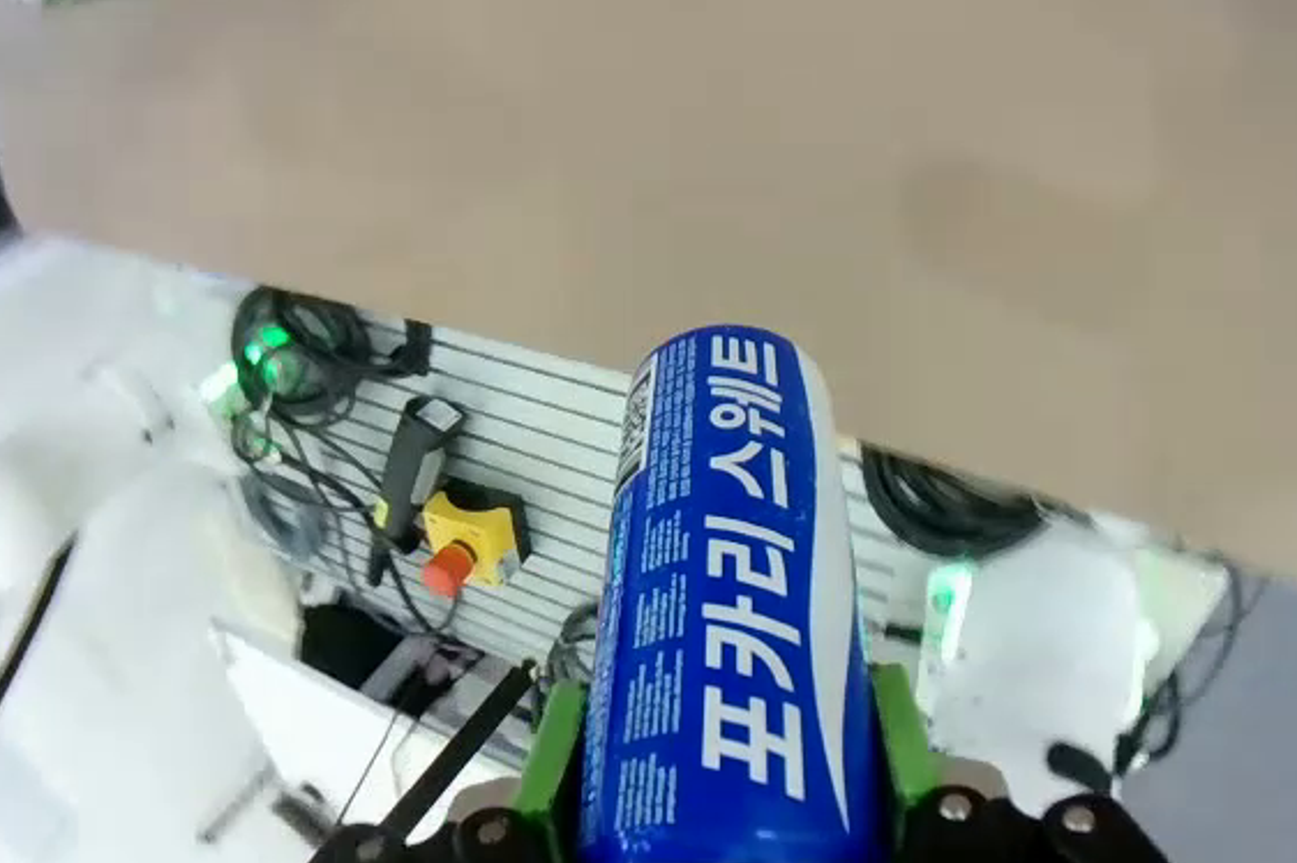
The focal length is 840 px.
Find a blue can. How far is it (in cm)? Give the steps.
Location: (735, 601)
Edges: (596, 640), (861, 640)
Size in the image = 861 − 596 = 265 px
Actual size ≈ 3.9 cm
Distance from the camera = focal length × actual size ÷ size in the image = 840 × 3.9 ÷ 265 = 12.4 cm
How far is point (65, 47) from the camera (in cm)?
46.4
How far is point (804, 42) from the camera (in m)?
0.307
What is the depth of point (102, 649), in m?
1.614
